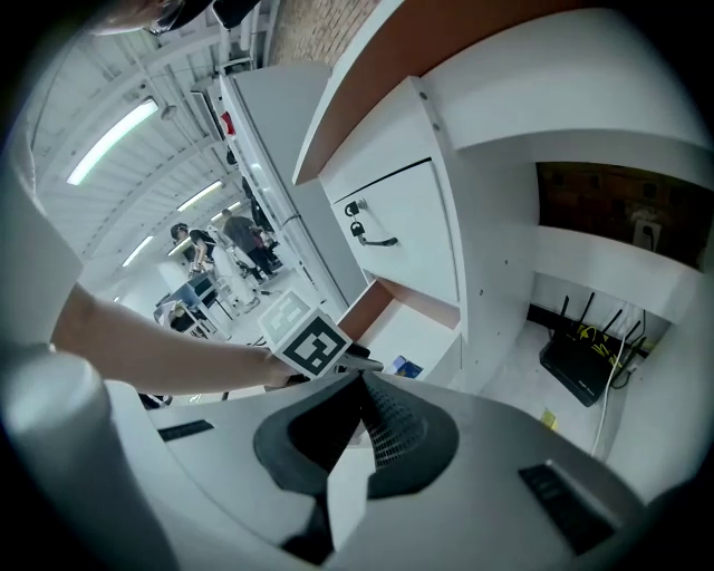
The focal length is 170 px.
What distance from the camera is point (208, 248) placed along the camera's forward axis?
1808mm

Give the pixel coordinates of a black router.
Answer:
(579, 367)

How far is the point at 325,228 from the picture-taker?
31.44 inches

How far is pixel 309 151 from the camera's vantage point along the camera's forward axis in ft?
0.664

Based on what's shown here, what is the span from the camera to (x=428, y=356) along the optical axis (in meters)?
0.351

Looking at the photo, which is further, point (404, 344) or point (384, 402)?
point (404, 344)

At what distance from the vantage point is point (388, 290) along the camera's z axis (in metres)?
0.517

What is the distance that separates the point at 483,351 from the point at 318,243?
0.772 m

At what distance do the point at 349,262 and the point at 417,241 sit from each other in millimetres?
715

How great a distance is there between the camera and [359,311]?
502mm

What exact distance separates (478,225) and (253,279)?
3532 millimetres

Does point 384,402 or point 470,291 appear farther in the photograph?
point 470,291

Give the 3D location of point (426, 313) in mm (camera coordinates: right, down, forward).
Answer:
(174, 73, 418)

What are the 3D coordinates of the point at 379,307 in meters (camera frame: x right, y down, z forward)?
(0.064, 0.068, 0.533)

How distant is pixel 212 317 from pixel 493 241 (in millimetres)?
2414

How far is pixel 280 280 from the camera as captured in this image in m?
2.841

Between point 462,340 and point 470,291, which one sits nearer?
point 470,291

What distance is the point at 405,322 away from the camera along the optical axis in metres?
0.458
